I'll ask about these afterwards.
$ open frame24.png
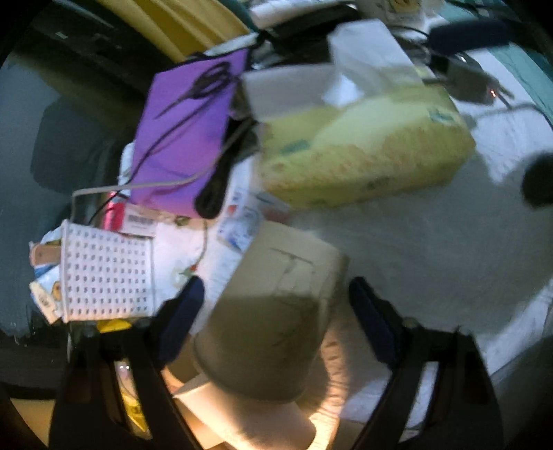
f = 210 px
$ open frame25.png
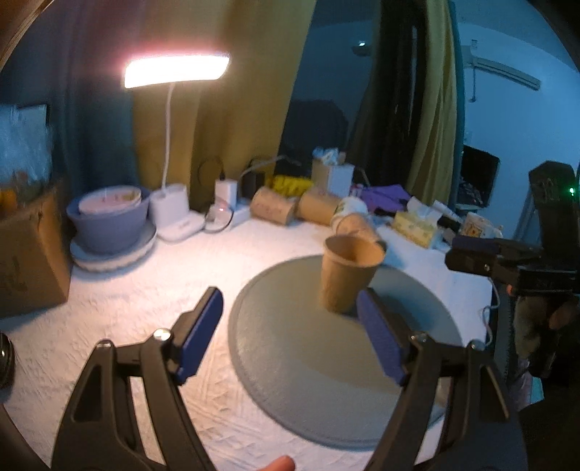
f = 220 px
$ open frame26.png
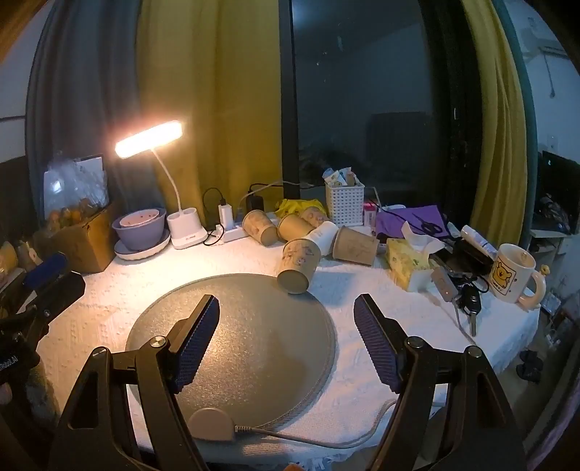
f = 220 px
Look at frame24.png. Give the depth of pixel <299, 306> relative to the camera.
83 millimeters.
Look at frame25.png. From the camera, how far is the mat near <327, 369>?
186 millimeters.
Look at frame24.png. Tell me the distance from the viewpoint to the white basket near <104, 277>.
155 millimeters.
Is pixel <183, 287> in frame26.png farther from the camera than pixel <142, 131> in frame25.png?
Yes.
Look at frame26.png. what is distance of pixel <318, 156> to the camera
715 millimeters.
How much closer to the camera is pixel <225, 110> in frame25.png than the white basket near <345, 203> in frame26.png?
177 millimeters.
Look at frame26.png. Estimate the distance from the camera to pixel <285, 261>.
364 millimeters.
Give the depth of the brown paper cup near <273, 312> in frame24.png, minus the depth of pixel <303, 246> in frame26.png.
-304 millimeters.
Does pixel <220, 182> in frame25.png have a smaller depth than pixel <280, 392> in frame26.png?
No.
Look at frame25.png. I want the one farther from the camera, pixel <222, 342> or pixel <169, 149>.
Pixel <169, 149>.
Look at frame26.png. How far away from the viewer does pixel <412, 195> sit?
1016 millimeters.
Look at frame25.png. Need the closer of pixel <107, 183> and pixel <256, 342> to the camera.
Pixel <256, 342>.
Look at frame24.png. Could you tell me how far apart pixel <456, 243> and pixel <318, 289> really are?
97 millimeters.
